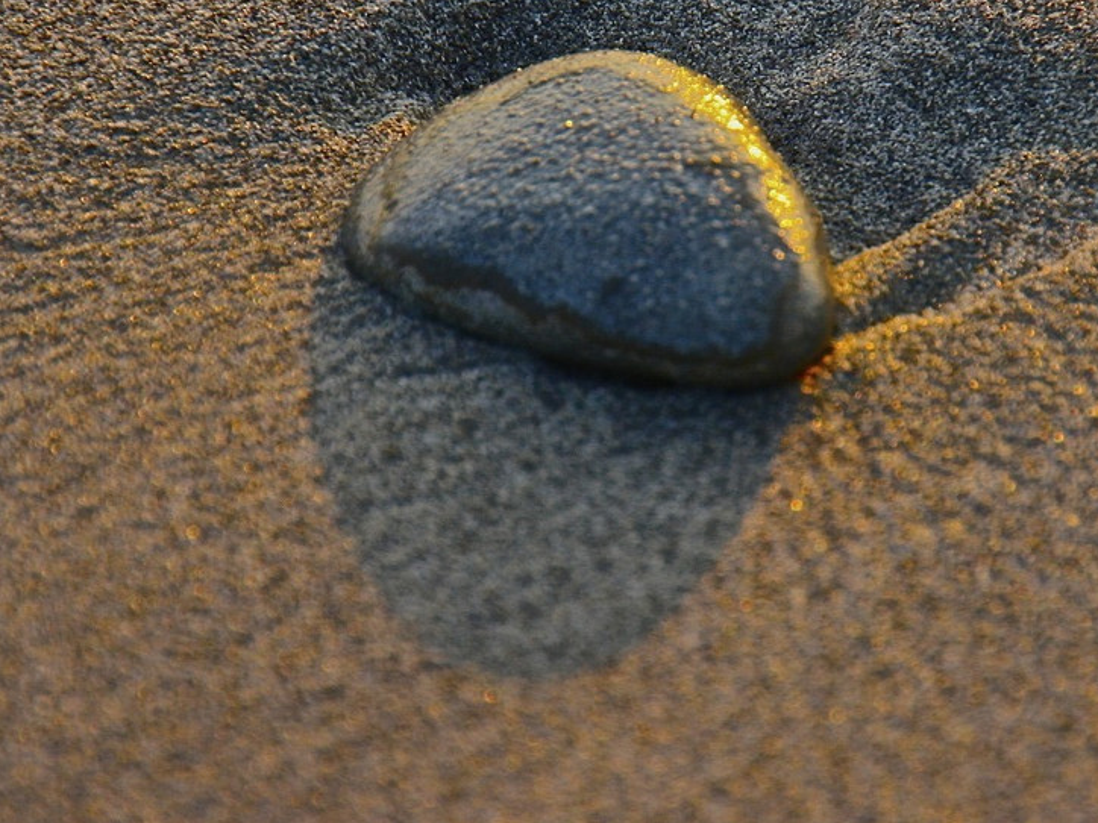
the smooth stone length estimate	4.6 cm
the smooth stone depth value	23.7 cm
